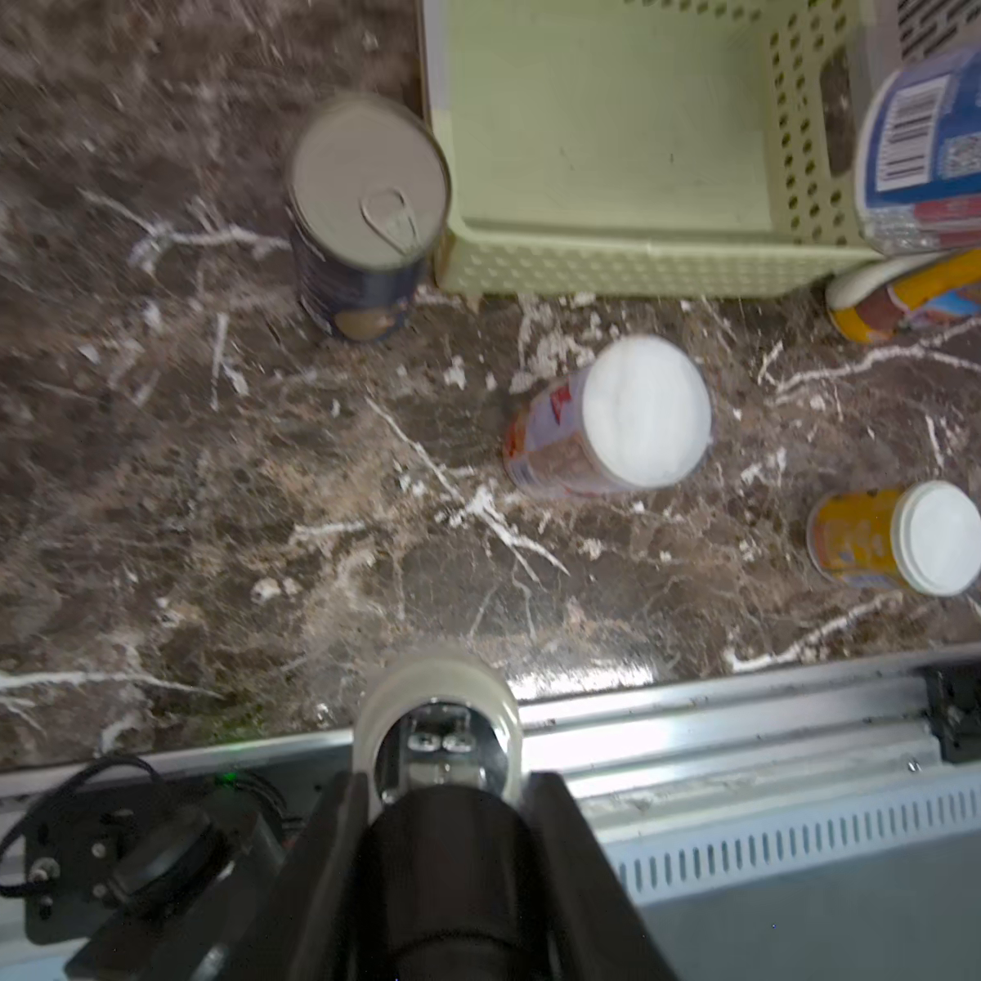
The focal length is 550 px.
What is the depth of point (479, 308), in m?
0.367
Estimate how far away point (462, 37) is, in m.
0.373
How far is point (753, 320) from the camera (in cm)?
40.9
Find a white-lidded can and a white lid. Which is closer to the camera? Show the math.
White-lidded can: at (615, 431), depth ~ 24.8 cm
White lid: at (936, 526), depth ~ 34.0 cm
Comparison: 24.8 < 34.0
Closer: white-lidded can
